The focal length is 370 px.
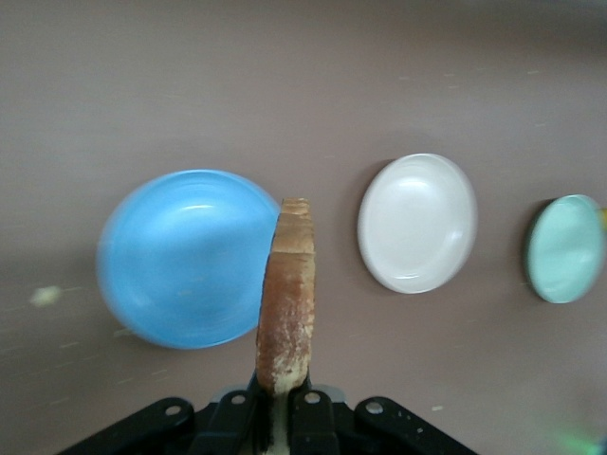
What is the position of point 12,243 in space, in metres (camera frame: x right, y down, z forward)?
(-0.285, 0.011, 0.354)

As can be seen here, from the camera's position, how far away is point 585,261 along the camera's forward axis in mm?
708

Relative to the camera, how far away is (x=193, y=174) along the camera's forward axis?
15.62 inches

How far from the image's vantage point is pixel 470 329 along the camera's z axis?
0.622 meters

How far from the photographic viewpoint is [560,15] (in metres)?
0.627

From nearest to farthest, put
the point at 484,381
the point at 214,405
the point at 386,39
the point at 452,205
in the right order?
1. the point at 214,405
2. the point at 386,39
3. the point at 452,205
4. the point at 484,381

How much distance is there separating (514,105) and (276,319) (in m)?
0.656

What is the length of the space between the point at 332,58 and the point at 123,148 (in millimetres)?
276

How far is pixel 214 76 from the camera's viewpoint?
0.414 metres

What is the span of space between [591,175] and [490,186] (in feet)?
0.899

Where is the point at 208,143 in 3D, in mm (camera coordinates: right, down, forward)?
(-112, -100, 419)

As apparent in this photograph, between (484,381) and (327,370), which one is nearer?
(327,370)

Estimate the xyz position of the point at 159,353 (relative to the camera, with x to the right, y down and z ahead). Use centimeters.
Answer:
(-16.9, 14.0, 42.1)

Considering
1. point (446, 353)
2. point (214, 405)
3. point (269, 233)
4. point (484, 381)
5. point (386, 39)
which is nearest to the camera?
point (214, 405)

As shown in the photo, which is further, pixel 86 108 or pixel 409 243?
pixel 409 243

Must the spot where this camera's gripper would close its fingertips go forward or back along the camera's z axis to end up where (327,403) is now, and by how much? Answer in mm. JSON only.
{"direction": "back", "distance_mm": 49}

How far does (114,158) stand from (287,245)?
33.4 cm

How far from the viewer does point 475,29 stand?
21.96 inches

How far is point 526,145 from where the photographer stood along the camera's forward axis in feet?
2.069

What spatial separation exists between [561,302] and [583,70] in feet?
1.407

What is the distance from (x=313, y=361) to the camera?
50.5cm

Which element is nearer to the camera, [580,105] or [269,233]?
[269,233]

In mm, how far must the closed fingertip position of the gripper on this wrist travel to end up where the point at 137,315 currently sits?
284

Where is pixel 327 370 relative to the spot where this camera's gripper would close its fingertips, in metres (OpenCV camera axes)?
(0.040, 0.133, 0.351)

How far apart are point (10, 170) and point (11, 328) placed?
0.156 metres

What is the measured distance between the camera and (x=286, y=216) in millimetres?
142

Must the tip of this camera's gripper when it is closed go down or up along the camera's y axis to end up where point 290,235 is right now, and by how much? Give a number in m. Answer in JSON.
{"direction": "up", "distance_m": 0.061}
